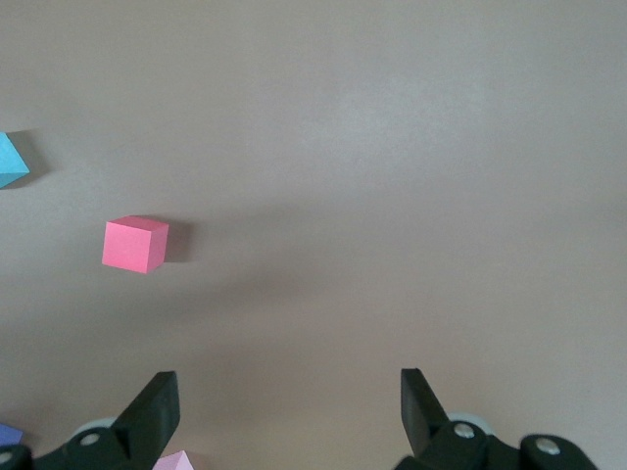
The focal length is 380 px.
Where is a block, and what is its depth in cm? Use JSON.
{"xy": [135, 240], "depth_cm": 49.5}
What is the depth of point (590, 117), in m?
0.518
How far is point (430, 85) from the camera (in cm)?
51.3
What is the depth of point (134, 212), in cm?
54.8
